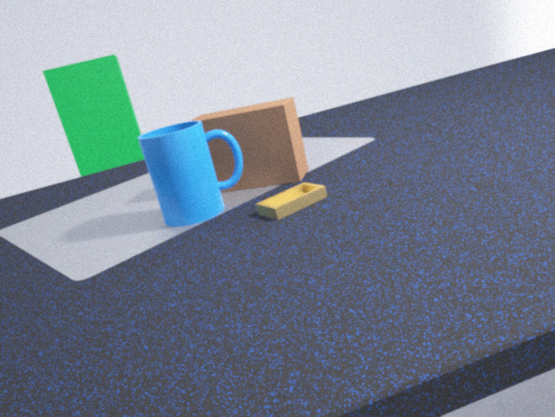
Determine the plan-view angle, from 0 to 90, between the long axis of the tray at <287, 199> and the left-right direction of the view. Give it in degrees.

~36 degrees

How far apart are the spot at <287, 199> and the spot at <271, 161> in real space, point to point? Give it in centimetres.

~9 centimeters

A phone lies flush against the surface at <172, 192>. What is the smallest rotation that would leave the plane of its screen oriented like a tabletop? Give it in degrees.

~90 degrees

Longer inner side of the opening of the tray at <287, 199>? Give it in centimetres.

~6 centimeters

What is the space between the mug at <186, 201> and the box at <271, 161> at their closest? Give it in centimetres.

~4 centimeters

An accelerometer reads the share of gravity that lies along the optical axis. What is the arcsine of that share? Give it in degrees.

~19 degrees

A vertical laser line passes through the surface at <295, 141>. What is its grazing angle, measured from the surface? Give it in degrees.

~1 degree

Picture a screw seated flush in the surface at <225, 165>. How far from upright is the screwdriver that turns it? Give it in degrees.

~90 degrees

